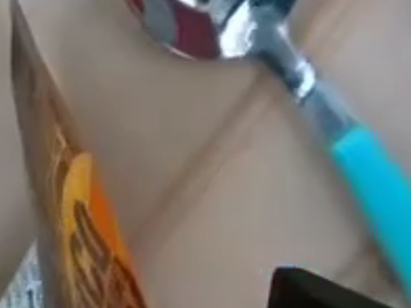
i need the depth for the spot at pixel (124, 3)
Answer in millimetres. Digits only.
146
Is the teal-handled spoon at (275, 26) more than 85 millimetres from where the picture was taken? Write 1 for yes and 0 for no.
1
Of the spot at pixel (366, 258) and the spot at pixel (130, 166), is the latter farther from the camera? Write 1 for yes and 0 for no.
0
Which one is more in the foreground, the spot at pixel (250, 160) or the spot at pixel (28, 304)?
spot at pixel (28, 304)
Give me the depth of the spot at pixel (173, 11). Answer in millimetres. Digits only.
133
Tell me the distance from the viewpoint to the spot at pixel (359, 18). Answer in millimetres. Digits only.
169
